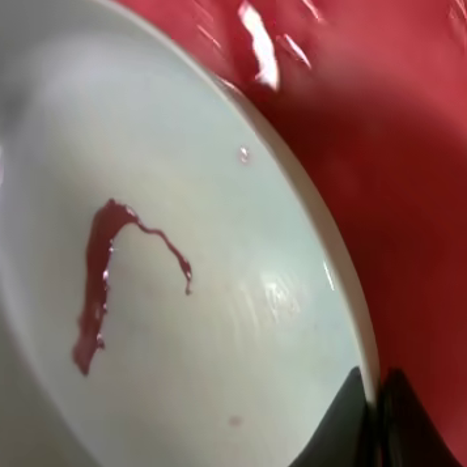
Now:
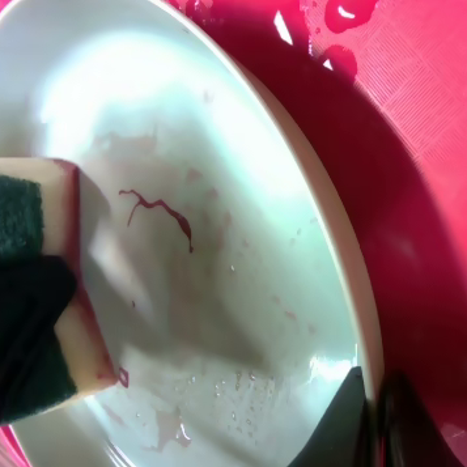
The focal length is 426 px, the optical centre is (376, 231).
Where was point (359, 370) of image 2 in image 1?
on the gripper
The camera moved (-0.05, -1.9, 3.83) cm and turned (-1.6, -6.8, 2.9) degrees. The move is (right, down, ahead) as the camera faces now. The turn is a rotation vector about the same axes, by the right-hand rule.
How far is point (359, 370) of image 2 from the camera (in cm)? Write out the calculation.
Match in image 1: it moves with the camera, so can't triangulate
Depth by eye ~ 8.7 cm
